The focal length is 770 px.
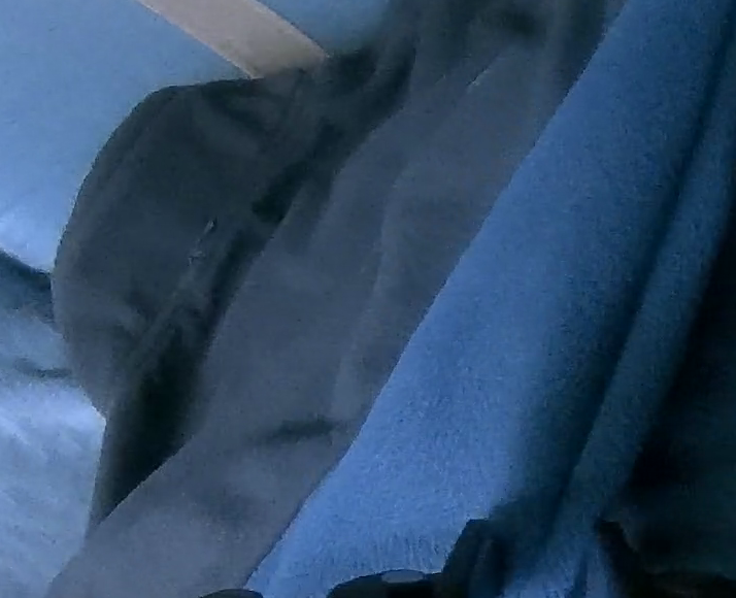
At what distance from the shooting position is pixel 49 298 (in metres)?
0.429

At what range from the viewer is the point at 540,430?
0.136m

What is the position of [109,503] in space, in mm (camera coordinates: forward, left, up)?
(317, 117, -86)

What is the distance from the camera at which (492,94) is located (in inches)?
10.80

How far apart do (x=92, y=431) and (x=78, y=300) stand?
0.281 feet

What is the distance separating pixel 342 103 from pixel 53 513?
27.3 centimetres

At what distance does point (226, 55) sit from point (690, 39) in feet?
1.126

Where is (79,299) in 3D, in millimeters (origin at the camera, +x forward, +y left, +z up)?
(359, 143, 2)

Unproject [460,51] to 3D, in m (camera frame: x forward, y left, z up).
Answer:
(0.368, -0.042, 0.124)

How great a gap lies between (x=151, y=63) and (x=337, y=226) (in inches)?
7.47

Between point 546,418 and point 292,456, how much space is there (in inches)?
4.46

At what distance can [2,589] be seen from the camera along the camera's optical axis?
0.380m

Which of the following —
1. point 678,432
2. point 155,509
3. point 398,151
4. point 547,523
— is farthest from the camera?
point 398,151

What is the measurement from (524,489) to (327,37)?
0.397 metres

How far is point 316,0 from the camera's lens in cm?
46.9

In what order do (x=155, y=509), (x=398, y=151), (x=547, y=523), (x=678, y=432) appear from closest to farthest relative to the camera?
(x=547, y=523) → (x=678, y=432) → (x=155, y=509) → (x=398, y=151)

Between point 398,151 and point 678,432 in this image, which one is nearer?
point 678,432

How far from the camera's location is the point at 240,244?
0.378 m

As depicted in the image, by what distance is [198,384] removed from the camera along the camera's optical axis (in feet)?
1.167

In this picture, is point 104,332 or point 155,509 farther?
point 104,332

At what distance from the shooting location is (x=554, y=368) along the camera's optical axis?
5.48 inches

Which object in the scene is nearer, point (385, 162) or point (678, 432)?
point (678, 432)

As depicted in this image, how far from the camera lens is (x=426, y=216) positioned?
0.256 m
